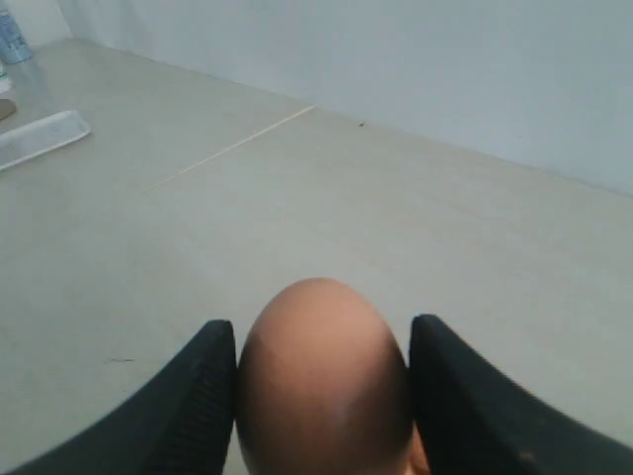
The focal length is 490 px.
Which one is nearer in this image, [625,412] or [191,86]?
[625,412]

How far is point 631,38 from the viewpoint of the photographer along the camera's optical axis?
1.254 feet

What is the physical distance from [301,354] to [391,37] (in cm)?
53.8

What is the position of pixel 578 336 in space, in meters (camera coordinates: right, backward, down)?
(0.182, -0.340, 0.082)

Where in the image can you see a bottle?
(12, 34)

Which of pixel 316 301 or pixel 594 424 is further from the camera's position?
pixel 594 424

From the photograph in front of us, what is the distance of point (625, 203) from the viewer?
44.6cm

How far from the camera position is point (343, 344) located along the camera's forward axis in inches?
4.04

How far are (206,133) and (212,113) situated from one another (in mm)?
85

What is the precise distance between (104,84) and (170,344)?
92.3cm

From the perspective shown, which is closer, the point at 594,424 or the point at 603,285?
the point at 594,424

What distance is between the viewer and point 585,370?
1.042 feet

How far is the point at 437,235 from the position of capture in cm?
46.0

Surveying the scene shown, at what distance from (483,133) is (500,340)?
10.58 inches

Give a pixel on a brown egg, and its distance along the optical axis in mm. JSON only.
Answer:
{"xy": [321, 376], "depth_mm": 98}

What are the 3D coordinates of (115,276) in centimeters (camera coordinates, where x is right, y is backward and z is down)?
(-20.7, -50.9, 6.1)

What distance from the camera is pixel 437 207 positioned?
0.495 meters

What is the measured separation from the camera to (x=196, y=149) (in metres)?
0.733

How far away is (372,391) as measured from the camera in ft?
0.328
